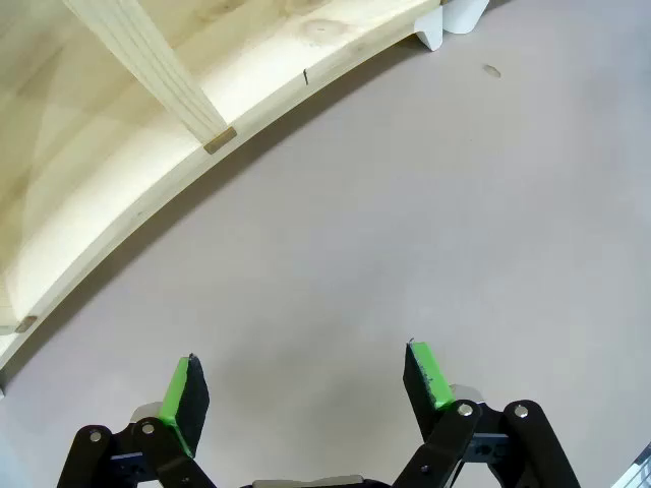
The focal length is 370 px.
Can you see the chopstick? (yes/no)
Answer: No
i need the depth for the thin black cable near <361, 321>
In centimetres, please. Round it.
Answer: The camera can't see the thin black cable from here.
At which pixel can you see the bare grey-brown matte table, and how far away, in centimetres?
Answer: <406, 233>, 24 cm
